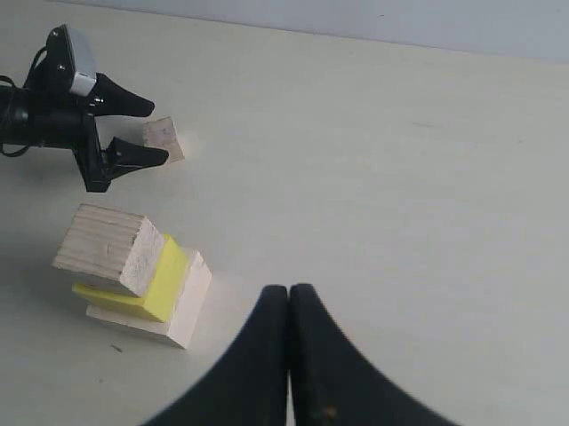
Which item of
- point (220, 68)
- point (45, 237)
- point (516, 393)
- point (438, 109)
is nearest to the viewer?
point (516, 393)

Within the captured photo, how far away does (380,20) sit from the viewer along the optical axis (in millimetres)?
613

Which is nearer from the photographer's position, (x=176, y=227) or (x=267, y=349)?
(x=267, y=349)

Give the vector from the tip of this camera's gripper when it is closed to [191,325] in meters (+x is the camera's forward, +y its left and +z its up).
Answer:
(0.327, 0.094, -0.098)

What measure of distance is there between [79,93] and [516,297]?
482 mm

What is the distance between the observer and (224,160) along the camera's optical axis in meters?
0.56

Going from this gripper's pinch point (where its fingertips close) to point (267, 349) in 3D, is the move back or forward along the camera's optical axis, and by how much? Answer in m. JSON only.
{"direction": "back", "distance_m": 0.036}

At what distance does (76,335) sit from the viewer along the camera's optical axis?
460mm

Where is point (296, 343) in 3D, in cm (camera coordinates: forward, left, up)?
(9.4, -0.3, -3.2)

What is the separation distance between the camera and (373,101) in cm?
59.2

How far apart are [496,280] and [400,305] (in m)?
0.11

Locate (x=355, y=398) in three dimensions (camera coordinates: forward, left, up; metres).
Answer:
(0.067, -0.011, -0.031)

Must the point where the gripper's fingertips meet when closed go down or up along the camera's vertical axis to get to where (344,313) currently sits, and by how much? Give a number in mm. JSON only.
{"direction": "down", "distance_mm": 90}

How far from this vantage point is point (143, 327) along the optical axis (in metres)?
0.39

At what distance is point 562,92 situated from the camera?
589 millimetres

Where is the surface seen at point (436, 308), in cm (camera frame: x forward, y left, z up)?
(46.0, -16.1, -11.7)

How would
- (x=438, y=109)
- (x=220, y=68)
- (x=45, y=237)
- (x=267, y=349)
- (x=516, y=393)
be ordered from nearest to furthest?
(x=267, y=349) < (x=516, y=393) < (x=45, y=237) < (x=438, y=109) < (x=220, y=68)

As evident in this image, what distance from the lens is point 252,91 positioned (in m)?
0.61

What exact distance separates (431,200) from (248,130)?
246 mm

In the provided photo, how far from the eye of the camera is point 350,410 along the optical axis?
0.06m

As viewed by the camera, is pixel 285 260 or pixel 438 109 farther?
pixel 438 109

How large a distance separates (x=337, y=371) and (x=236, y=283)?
1.357 ft

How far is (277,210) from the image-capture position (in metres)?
0.52

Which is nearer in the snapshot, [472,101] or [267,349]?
[267,349]

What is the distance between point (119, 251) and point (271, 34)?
46.4 centimetres

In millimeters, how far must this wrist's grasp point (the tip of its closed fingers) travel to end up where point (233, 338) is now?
356

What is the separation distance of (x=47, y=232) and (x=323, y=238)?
0.32m
